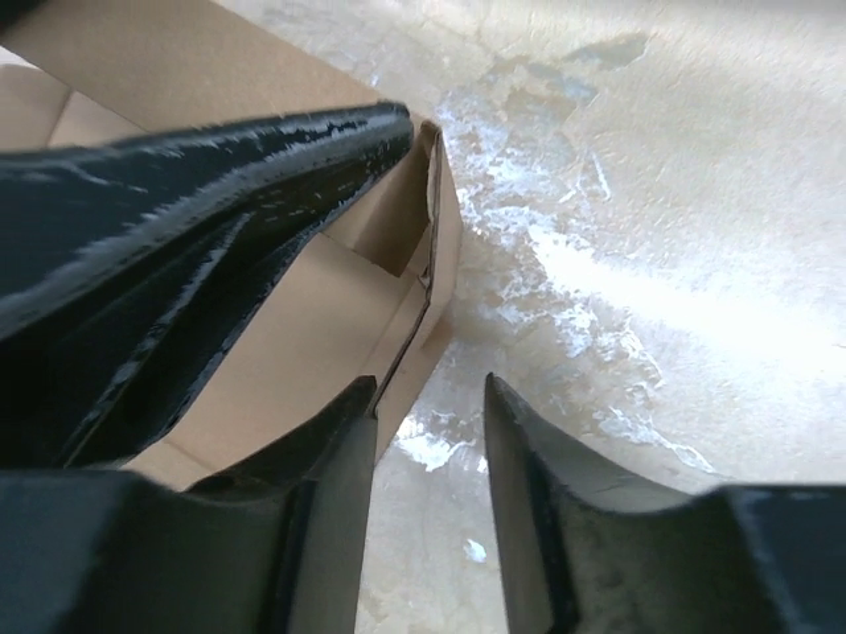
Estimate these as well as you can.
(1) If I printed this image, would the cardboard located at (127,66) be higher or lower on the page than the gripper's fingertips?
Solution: In the image, the cardboard located at (127,66) appears higher than the gripper's fingertips.
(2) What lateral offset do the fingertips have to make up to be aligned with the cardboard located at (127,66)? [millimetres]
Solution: It comes to 61 mm to the left.
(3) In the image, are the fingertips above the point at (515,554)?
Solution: Yes.
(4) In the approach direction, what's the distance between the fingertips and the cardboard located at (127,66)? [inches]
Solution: The cardboard located at (127,66): 1.0 in.
